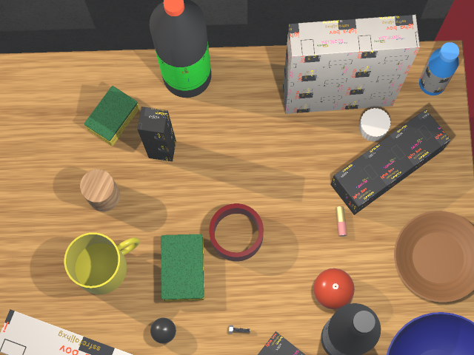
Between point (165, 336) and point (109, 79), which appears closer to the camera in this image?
point (165, 336)

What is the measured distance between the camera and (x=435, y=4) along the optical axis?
1.853 metres

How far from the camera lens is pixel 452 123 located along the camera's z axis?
1695 millimetres

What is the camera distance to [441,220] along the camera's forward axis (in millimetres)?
1639

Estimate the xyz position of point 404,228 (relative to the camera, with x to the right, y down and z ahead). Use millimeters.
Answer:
(285, 86, 1629)

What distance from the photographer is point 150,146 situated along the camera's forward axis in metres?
1.608

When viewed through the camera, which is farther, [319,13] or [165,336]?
[319,13]

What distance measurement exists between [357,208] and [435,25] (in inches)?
21.47

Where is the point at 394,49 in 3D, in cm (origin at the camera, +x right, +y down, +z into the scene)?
(23.4, -19.1, 143.0)

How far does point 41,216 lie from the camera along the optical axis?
1.666 m

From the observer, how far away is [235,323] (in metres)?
1.617

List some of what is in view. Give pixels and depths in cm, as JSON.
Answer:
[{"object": "mug", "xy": [98, 262], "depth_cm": 164.1}, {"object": "bottle", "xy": [440, 69], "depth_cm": 159.7}]

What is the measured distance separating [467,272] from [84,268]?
0.650 m

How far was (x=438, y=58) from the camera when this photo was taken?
158.5cm

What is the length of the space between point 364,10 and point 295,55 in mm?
496

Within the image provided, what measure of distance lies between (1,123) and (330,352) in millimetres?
702

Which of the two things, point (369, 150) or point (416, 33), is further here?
point (369, 150)

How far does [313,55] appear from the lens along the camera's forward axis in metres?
1.430
